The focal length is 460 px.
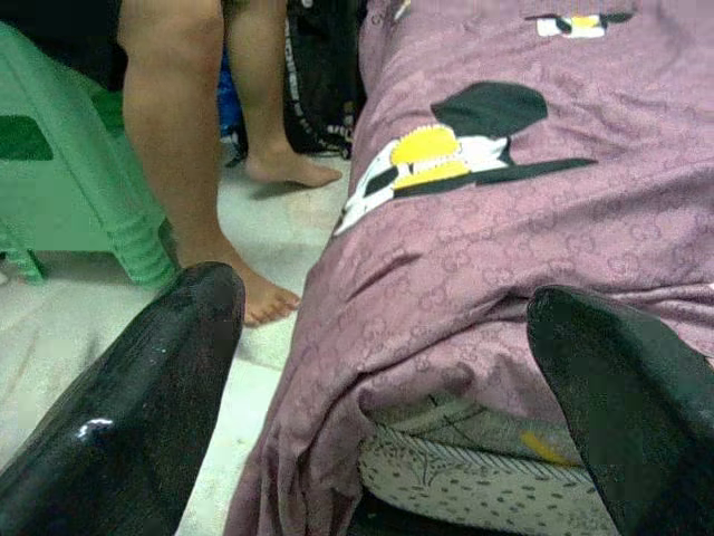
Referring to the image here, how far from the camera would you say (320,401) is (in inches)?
10.16

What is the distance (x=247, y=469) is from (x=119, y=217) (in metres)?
0.613

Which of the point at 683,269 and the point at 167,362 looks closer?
the point at 167,362

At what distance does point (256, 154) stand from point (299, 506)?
81.3cm

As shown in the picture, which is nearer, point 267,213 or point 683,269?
point 683,269

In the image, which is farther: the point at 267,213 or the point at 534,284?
the point at 267,213

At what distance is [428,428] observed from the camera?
0.909 feet

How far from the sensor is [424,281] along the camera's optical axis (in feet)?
0.833

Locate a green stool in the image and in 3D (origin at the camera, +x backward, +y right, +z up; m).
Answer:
(68,166), at (-0.753, -0.480, 0.167)

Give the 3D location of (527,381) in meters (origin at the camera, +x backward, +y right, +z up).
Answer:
(-0.226, 0.084, -0.057)

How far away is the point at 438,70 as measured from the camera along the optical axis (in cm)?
54.2

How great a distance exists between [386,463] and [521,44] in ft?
1.756

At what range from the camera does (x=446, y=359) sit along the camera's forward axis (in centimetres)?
23.2

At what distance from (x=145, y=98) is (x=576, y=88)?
0.506 meters

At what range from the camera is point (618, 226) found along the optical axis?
0.822 ft

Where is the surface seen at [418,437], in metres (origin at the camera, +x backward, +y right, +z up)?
(-0.288, 0.039, -0.108)

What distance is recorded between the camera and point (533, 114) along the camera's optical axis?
428 mm

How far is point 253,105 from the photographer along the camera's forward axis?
935 mm
